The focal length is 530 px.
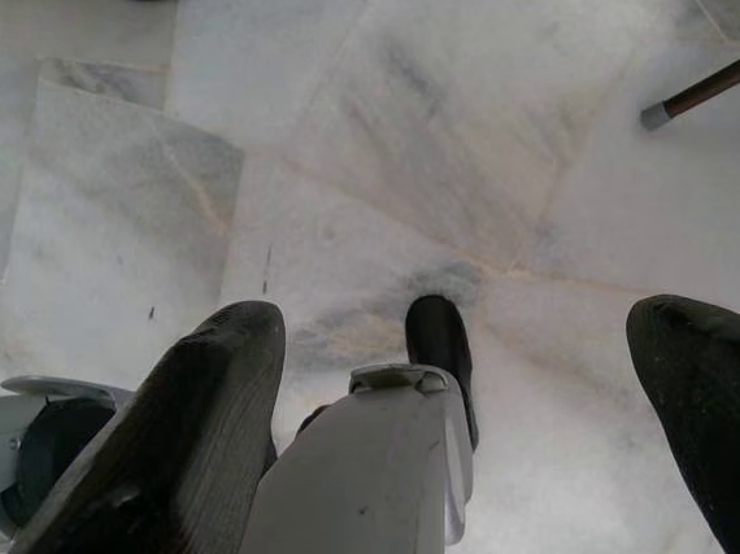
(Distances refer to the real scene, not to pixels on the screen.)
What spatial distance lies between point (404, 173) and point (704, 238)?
365 millimetres

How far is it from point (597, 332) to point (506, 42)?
14.53 inches

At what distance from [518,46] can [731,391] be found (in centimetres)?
64.9

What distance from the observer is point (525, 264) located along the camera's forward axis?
638 millimetres

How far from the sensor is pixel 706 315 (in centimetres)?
8.2

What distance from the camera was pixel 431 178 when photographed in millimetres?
651

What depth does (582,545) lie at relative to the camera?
2.116ft

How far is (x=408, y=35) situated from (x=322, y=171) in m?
0.199

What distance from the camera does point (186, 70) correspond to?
2.316 feet

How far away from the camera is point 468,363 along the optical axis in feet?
2.079

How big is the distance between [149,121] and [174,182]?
0.091m

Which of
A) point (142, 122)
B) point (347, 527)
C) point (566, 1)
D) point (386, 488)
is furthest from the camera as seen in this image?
point (142, 122)

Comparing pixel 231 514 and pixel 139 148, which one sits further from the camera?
pixel 139 148

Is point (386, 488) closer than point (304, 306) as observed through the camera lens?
Yes

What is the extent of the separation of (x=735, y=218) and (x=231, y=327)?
0.690m

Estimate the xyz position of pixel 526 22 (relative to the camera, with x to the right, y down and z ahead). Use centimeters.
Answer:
(18.8, -30.8, 62.8)

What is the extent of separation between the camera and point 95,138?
0.737 m

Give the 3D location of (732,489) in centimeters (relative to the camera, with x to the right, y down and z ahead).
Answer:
(5.0, 2.9, 7.1)

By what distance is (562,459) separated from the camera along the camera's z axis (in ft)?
2.106

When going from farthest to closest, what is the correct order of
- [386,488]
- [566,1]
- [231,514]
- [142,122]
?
1. [142,122]
2. [566,1]
3. [386,488]
4. [231,514]

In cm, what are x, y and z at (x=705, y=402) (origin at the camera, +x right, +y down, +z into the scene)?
(4.9, 1.8, 7.5)

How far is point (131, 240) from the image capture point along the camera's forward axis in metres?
0.730

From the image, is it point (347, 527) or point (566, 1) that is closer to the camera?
point (347, 527)
